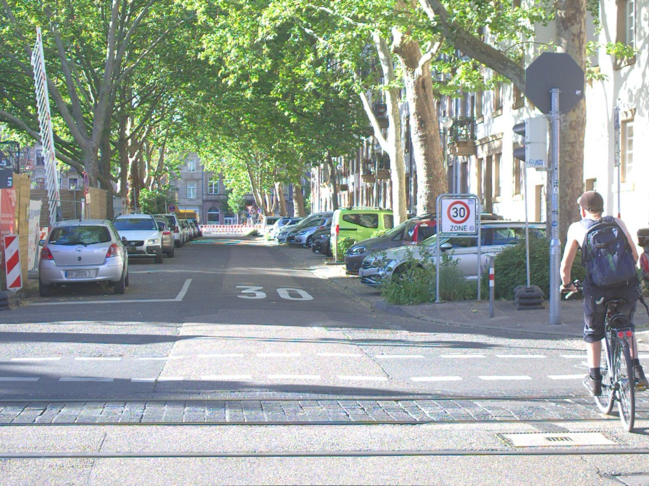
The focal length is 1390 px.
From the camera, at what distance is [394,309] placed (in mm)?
24121

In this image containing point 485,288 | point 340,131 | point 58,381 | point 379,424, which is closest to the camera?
point 379,424

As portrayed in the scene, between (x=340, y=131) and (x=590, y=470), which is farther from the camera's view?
(x=340, y=131)

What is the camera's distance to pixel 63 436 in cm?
1016

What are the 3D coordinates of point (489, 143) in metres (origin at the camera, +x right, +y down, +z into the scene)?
(6.61, -3.98, 55.68)

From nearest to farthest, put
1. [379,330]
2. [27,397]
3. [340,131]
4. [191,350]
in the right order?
[27,397] < [191,350] < [379,330] < [340,131]

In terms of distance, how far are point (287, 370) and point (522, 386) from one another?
2484 mm

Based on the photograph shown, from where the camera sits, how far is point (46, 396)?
1248cm

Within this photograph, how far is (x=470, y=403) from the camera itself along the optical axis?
12.1 meters

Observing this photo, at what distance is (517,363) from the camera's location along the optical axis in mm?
15509

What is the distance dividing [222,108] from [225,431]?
62394mm

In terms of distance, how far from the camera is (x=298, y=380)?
13.7 metres

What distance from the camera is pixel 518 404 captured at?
12.1 m

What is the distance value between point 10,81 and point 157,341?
5566cm

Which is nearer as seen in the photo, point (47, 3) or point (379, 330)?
point (379, 330)

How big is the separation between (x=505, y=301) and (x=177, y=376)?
8699 mm

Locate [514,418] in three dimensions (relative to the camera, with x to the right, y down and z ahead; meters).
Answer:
(1.54, 1.42, 11.30)

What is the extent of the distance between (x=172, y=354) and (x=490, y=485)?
8342 mm

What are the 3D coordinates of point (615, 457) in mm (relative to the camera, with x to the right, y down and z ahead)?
(1940, 1421, 9287)

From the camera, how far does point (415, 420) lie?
11205 millimetres

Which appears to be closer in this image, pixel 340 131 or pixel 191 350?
pixel 191 350

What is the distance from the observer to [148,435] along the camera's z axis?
10.1 meters

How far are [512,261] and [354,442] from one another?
14.6 m
